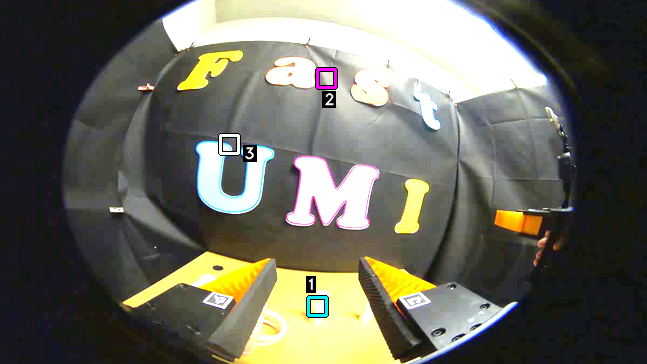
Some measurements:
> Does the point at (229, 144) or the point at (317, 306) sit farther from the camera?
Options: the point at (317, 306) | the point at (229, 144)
the point at (229, 144)
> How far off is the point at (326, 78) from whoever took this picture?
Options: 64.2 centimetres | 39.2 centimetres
64.2 centimetres
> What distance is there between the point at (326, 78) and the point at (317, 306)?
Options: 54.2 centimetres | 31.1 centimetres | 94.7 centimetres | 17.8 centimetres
94.7 centimetres
